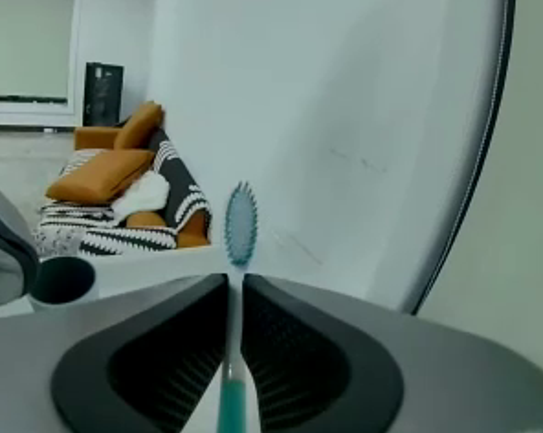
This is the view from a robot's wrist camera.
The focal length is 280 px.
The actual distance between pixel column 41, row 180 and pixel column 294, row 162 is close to 2955 millimetres.
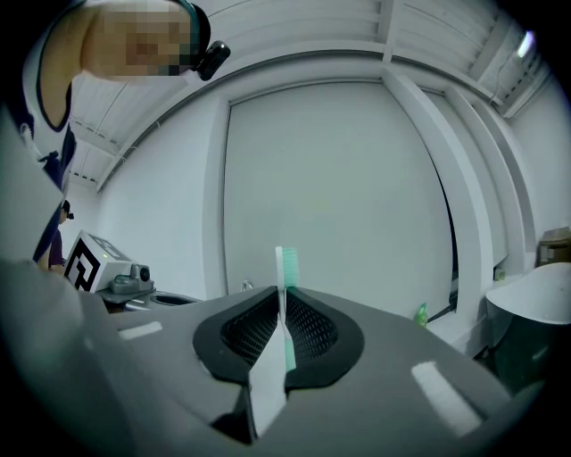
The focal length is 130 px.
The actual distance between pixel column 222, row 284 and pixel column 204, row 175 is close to 670 millimetres.
